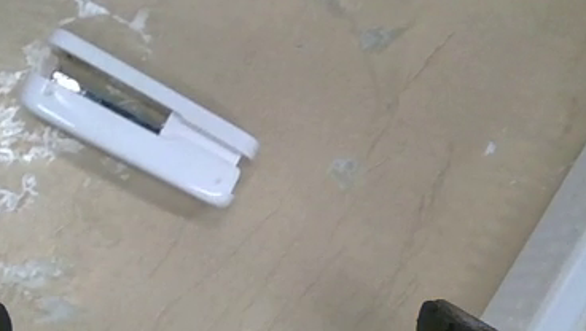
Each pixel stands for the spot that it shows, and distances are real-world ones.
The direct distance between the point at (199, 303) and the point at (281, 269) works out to 4.4 cm.
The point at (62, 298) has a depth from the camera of 30.9 cm.
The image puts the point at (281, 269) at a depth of 34.0 cm.
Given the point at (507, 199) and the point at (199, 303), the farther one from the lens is the point at (507, 199).
